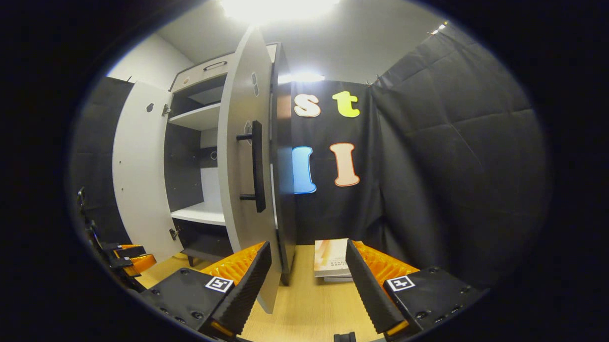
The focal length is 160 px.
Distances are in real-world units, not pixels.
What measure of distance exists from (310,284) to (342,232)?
1.887 ft

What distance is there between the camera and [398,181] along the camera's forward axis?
0.84 metres

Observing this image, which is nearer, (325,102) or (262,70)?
(262,70)

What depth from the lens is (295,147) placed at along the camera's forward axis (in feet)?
3.26

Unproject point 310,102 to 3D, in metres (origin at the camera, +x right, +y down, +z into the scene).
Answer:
(0.040, -0.554, 1.034)

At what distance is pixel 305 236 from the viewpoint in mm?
997

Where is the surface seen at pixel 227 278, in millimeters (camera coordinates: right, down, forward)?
(-52, 80, 72)

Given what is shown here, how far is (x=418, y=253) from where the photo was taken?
22.81 inches

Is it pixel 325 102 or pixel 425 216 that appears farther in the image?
pixel 325 102

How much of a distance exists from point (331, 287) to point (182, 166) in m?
0.94

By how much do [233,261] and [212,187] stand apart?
2.498 feet

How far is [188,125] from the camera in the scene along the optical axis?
0.60 m

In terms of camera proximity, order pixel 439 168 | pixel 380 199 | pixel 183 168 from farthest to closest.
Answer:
1. pixel 380 199
2. pixel 183 168
3. pixel 439 168

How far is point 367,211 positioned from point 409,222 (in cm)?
35.3

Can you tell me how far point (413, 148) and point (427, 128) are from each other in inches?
6.49

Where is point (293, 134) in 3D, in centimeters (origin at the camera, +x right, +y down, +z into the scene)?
(-7.4, -26.7, 99.9)

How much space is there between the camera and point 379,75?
3.396 ft

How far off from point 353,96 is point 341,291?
1.39 metres

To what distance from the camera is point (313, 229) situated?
1.00 metres

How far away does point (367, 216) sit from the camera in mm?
1028

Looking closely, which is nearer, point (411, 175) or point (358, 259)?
point (358, 259)

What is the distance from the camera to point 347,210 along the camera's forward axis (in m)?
1.02

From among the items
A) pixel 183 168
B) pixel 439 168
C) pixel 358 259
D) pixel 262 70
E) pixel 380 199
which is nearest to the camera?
pixel 358 259
